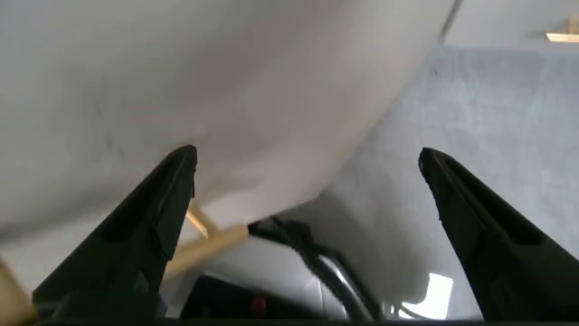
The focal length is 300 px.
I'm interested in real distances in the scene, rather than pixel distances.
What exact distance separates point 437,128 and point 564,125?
23.5 cm

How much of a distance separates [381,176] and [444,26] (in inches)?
13.07

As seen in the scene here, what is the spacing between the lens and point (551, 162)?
60.1 cm

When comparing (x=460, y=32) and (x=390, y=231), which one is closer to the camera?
(x=460, y=32)

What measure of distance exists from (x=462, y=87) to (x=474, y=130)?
0.10 m

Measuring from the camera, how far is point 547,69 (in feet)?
2.01

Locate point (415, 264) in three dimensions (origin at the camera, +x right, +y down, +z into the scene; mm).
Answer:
(293, 238, 678)

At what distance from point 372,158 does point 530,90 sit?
1.163 feet

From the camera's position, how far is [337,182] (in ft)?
2.41

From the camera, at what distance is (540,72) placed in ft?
2.02

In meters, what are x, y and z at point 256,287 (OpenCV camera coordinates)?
(-0.057, 0.224, 0.524)

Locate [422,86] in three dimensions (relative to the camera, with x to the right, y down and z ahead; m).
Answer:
(0.309, -0.173, 0.683)

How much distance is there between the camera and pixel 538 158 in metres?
0.61

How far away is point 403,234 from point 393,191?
0.10m

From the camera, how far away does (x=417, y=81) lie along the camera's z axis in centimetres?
68.8

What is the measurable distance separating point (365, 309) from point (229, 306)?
0.801 ft

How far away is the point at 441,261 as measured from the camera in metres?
0.66

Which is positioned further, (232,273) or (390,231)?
(390,231)

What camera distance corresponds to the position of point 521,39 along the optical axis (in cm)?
52.2

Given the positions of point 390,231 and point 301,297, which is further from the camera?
point 390,231

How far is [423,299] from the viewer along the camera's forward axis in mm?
673
